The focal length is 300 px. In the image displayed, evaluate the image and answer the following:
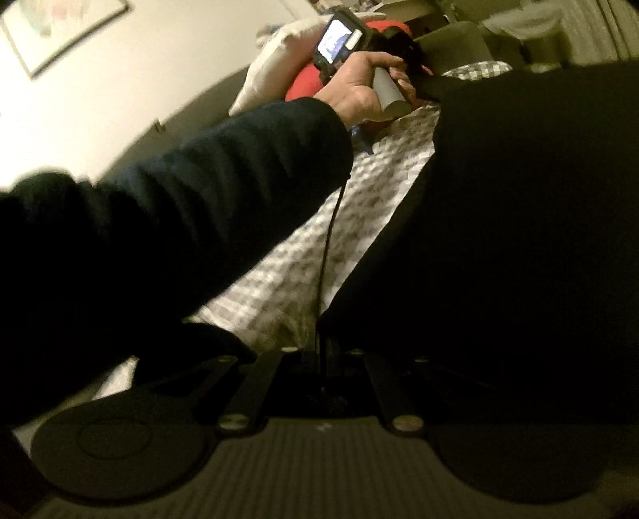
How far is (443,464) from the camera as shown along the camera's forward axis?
4.3 cm

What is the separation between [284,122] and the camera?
24.1 centimetres

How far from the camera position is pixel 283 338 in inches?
11.93

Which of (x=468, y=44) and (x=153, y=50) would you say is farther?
(x=153, y=50)

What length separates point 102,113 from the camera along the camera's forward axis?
78.2 cm

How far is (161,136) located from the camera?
0.770 meters

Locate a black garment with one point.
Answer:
(499, 240)

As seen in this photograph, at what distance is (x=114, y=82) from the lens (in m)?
0.777

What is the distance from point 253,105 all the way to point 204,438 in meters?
0.870

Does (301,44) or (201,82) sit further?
(201,82)

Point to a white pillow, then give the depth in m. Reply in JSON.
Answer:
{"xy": [276, 68], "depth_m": 0.580}

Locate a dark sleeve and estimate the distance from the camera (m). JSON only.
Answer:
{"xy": [180, 208], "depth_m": 0.198}

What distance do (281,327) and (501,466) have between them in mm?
286

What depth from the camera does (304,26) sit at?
49.4 centimetres

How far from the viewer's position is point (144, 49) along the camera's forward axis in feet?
2.625

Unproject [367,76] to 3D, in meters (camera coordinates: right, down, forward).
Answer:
(0.055, -0.223, 0.298)

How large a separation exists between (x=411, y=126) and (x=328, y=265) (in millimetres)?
328

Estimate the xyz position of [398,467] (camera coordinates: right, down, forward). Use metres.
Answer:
(0.014, 0.037, 0.044)

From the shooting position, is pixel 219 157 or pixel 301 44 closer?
pixel 219 157

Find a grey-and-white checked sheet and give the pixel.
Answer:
(372, 192)

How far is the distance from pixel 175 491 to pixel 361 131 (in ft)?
1.838
